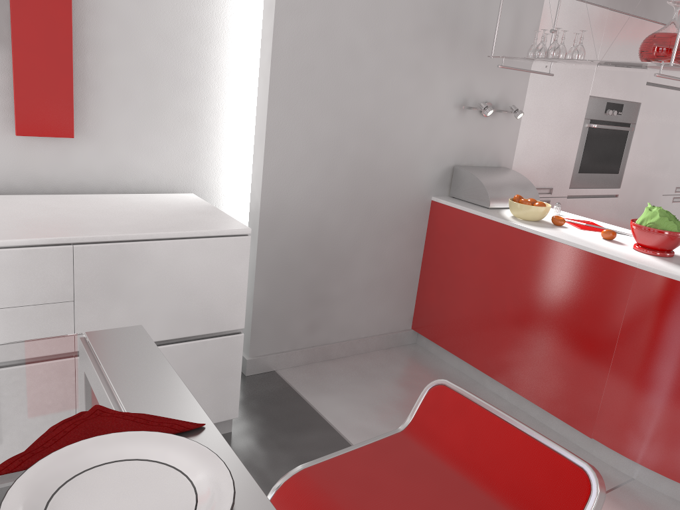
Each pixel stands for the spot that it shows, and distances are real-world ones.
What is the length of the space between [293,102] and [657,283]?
1656 mm

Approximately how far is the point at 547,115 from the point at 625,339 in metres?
1.69

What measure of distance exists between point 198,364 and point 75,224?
66cm

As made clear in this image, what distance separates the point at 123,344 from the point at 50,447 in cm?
27

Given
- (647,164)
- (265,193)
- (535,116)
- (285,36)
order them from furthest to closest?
(647,164) > (535,116) > (265,193) > (285,36)

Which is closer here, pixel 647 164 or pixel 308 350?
pixel 308 350

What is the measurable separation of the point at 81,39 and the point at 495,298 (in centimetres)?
215

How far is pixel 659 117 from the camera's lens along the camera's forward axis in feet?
13.9

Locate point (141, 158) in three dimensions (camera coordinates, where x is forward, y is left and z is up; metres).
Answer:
(2.52, 0.85, 0.41)

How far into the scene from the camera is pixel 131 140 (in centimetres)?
248

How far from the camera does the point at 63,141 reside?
2.34m

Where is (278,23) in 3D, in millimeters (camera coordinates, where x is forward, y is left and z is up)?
(2462, 257, 968)

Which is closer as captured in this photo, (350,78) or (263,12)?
(263,12)

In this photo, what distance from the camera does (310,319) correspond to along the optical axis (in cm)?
302

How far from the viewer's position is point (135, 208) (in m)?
2.24

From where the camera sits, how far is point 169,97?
8.25 ft

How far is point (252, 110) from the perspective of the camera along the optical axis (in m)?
2.74

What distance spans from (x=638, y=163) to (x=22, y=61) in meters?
3.93

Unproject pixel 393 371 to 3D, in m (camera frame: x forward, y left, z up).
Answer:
(3.10, -0.28, -0.61)

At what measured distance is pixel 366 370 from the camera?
3079 mm

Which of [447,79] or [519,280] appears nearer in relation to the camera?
[519,280]

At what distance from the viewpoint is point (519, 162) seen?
355 cm

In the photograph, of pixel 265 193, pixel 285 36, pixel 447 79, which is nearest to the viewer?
pixel 285 36
